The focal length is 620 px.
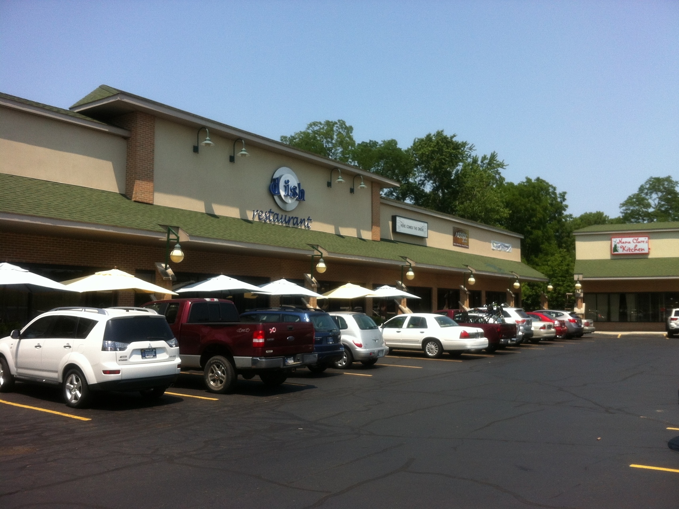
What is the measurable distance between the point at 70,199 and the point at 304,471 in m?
13.6

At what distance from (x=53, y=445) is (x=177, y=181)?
588 inches

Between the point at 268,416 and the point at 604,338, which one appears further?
the point at 604,338

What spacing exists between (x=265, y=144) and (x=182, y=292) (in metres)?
8.84

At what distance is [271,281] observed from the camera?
2576 centimetres

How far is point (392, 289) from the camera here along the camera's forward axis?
27.5m

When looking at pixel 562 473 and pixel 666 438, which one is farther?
pixel 666 438

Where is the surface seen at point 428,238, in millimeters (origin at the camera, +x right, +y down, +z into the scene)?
(5565, -1011, 38783)

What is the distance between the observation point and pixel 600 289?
49.2m

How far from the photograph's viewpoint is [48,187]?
1804cm

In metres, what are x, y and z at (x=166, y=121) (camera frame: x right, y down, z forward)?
(-6.15, -4.73, 22.01)

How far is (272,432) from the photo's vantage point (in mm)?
9414

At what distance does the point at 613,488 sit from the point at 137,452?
18.7ft

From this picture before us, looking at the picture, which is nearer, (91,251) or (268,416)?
(268,416)

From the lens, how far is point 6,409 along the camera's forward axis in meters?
11.0

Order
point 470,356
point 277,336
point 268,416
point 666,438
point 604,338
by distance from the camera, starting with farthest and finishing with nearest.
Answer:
point 604,338 → point 470,356 → point 277,336 → point 268,416 → point 666,438

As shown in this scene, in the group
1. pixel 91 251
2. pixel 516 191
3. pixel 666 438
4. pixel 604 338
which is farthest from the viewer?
pixel 516 191

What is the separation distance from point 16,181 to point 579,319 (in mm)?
30256

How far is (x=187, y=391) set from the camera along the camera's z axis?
13.7 m

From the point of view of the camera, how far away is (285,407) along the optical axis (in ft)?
38.3

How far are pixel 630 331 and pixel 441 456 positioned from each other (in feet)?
143

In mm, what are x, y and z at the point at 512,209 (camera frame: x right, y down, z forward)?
(20505, -5304, 73257)

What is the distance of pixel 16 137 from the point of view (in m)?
17.9
